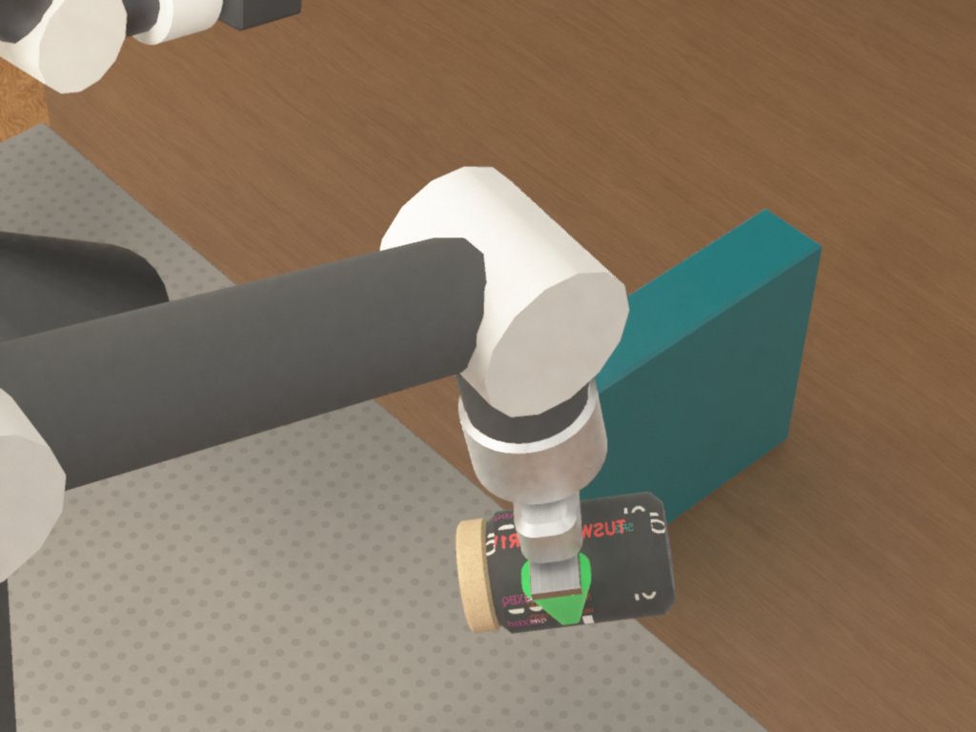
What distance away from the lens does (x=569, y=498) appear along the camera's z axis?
98.8cm

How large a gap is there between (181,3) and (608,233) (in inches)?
50.03

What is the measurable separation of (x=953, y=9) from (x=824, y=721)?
1.229 meters

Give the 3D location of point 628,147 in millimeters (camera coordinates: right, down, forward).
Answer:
(178, -276, 2665)

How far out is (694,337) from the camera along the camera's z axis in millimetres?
2027

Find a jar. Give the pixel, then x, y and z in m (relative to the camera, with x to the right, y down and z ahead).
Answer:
(610,550), at (0.060, 0.091, 1.038)

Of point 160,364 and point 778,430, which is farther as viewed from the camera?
point 778,430

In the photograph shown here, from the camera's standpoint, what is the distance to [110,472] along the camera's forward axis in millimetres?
781

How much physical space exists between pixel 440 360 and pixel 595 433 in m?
0.127

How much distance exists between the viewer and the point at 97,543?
4.204 feet

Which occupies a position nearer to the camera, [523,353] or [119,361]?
[119,361]

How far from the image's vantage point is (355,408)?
136.7 cm

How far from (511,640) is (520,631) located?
17.5 centimetres

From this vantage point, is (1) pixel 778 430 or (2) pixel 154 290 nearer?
(2) pixel 154 290

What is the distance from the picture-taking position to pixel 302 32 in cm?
281.9

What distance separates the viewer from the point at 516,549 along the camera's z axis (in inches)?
41.16

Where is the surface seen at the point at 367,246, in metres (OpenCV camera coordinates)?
(-0.144, -0.143, 2.520)

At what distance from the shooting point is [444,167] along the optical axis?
262.8cm
